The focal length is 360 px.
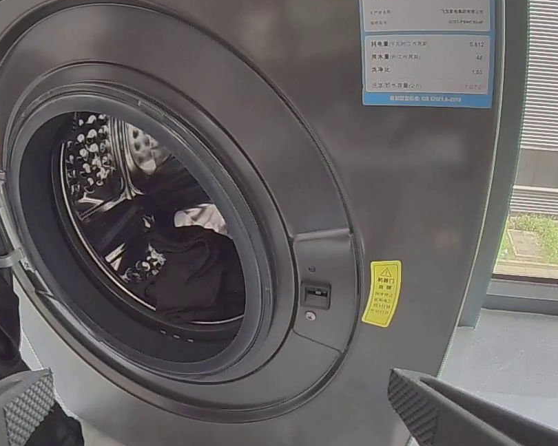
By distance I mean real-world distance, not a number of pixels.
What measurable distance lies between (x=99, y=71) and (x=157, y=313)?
325 mm

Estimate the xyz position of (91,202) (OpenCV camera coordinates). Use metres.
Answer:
(-0.241, -0.024, 0.424)

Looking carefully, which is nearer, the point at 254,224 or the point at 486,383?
the point at 254,224

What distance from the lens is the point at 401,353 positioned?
0.253 meters

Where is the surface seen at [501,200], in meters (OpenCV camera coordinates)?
(0.449, -0.038, 0.680)

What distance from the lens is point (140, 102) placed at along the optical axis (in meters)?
0.225

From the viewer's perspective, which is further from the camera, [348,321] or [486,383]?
[486,383]

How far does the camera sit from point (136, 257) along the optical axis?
475 millimetres

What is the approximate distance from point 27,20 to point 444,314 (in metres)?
0.378

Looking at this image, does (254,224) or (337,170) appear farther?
(254,224)

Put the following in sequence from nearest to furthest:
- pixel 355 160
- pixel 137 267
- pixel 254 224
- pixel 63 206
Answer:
pixel 355 160, pixel 254 224, pixel 63 206, pixel 137 267

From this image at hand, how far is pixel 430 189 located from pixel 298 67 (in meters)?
0.098

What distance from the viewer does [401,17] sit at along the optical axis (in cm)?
15.6

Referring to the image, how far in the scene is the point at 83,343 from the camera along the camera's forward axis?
1.437 feet

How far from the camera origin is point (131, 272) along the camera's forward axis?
1.541ft

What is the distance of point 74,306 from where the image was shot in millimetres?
408

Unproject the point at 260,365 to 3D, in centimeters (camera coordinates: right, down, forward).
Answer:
(-1.5, 13.1, 32.0)

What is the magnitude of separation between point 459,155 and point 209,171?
152mm

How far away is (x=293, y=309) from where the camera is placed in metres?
0.275

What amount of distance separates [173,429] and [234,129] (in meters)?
0.437

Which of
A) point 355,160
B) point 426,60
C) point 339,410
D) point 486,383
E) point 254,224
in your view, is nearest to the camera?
point 426,60

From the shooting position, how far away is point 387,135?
187mm

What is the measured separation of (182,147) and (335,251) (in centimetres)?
12.3
